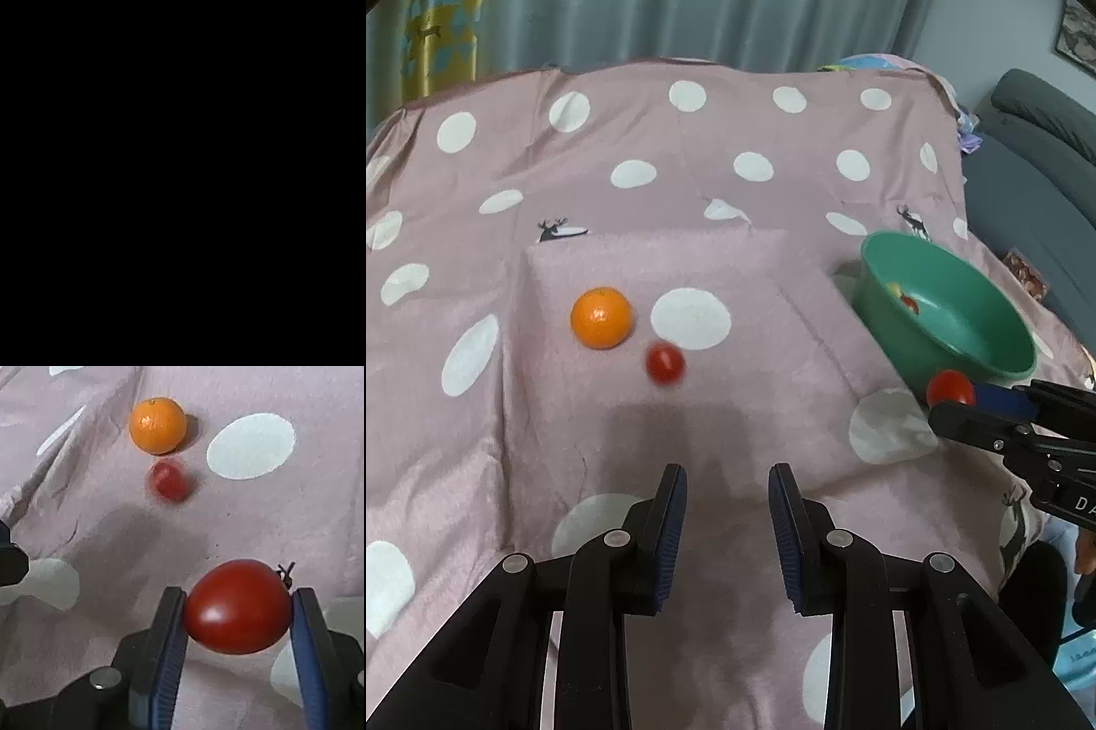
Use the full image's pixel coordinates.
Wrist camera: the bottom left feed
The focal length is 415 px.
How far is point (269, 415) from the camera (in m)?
0.332
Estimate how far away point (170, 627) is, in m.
0.100
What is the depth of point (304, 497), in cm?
26.3
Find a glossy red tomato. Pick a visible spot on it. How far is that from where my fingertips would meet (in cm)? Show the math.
Where the fingertips would meet: pixel (246, 610), depth ≈ 12.9 cm
Glossy red tomato: pixel (237, 607), depth ≈ 10.7 cm
Ahead = object depth - fingertip depth = 10.7 - 12.9 = -2.2 cm
Right of the fingertips ≈ -0.3 cm
Down from the fingertips ≈ -0.7 cm
Straight-line distance = sqrt(ahead^2 + right^2 + down^2) = sqrt((-2.2)^2 + (-0.3)^2 + (-0.7)^2) = 2.3 cm
